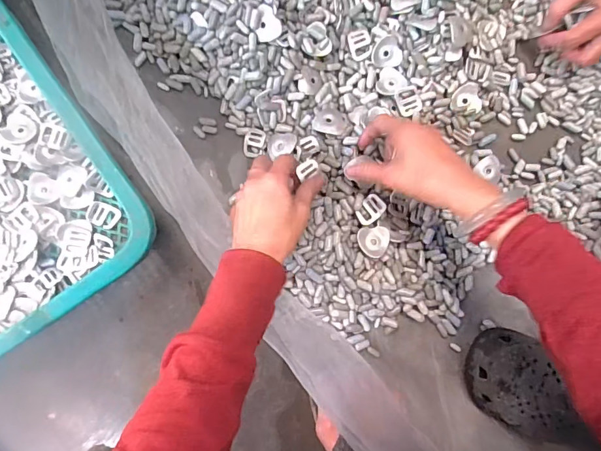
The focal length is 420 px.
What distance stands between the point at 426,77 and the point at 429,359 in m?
0.322

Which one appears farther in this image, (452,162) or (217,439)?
(452,162)

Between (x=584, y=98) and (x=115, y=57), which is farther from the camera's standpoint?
(x=584, y=98)

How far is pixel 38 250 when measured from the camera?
1.486 ft

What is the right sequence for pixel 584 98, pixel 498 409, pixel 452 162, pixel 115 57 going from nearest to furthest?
pixel 452 162, pixel 115 57, pixel 498 409, pixel 584 98

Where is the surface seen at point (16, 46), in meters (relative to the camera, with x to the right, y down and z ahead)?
(-0.242, -0.153, 0.354)

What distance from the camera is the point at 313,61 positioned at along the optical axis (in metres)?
0.475

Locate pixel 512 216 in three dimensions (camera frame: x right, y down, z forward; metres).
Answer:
(0.162, -0.007, 0.317)

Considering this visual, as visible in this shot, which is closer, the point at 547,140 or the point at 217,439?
the point at 217,439

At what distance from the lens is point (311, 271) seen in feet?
1.524

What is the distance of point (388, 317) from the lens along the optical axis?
472 millimetres

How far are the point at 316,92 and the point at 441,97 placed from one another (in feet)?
0.480

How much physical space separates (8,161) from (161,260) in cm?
19.2

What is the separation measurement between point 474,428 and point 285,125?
1.333ft

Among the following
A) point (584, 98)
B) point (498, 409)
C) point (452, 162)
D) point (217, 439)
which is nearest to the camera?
point (217, 439)

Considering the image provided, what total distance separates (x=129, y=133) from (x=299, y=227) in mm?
194

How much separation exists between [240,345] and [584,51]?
0.479m

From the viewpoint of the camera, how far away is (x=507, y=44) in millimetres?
498

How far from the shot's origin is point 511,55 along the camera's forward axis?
50.0 centimetres

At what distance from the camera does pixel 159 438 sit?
26.6cm

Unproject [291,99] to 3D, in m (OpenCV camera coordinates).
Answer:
(-0.010, -0.141, 0.467)

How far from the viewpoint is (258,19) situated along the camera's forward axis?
44.0 centimetres

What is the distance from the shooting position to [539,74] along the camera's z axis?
50.5 centimetres
